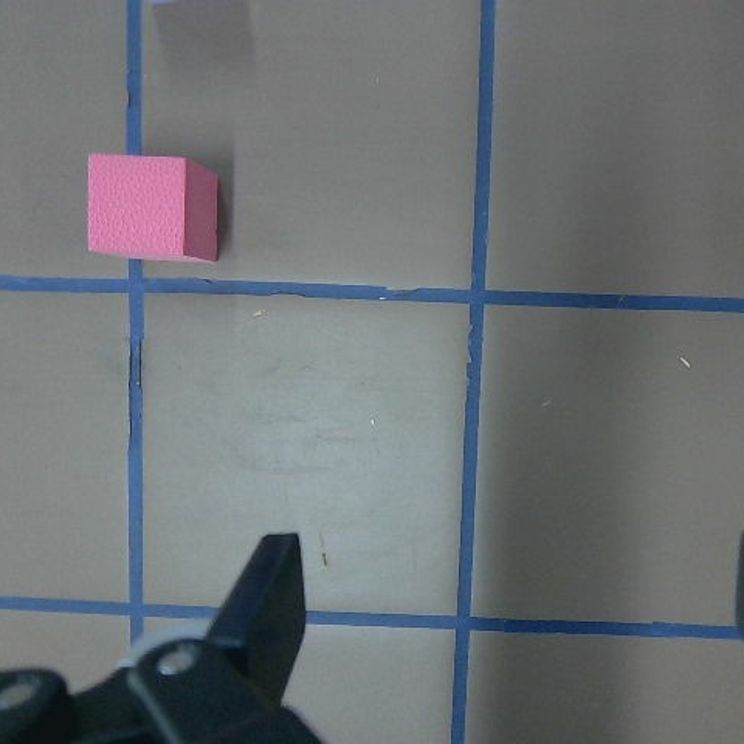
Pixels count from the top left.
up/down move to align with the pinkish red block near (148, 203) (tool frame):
Up: 79 millimetres.
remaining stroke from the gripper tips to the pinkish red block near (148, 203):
302 millimetres.
